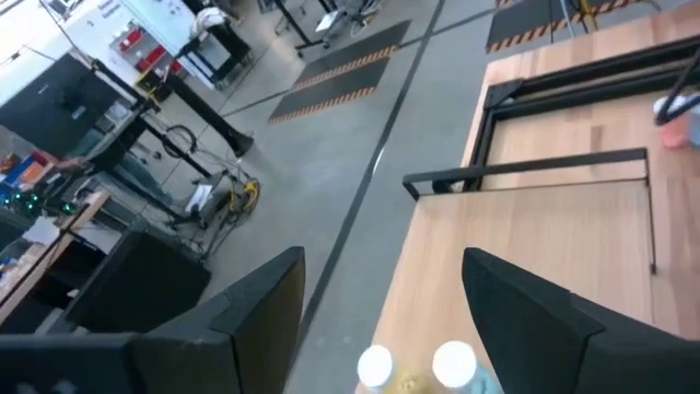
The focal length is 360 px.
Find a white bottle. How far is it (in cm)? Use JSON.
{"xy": [461, 372], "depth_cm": 19.9}
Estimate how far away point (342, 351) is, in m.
1.511
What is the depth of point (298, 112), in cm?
339.2
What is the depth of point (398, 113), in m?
2.389
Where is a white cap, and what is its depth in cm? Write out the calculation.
Position in the image: (375, 364)
Edges: (358, 367), (392, 367)
Span in pixels = 392 - 358 = 34 px
Real span: about 2.3 cm
Depth = focal length * real span / span in pixels = 360 * 2.3 / 34 = 24.4 cm
